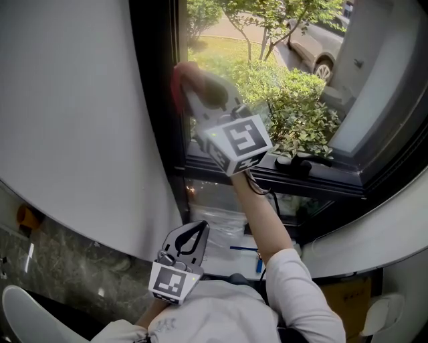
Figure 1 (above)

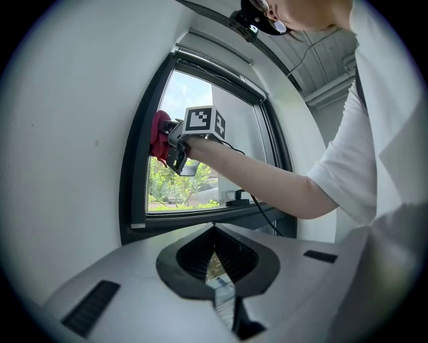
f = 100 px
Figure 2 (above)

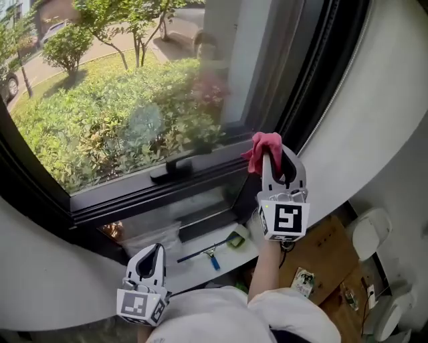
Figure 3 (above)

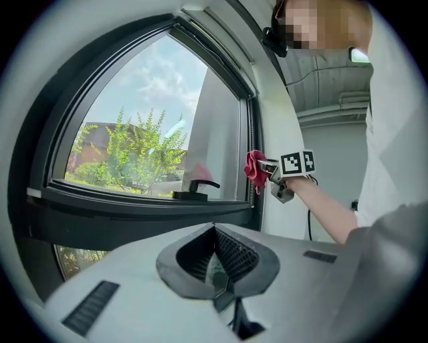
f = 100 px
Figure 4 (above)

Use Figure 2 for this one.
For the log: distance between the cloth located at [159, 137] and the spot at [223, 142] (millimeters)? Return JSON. {"value_mm": 173}
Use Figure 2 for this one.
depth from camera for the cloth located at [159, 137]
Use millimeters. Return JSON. {"value_mm": 248}
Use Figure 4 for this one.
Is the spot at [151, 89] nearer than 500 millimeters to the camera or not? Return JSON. {"value": true}
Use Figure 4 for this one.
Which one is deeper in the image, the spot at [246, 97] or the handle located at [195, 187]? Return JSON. {"value": "spot at [246, 97]"}
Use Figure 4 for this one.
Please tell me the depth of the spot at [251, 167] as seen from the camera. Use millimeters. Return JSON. {"value_mm": 352}
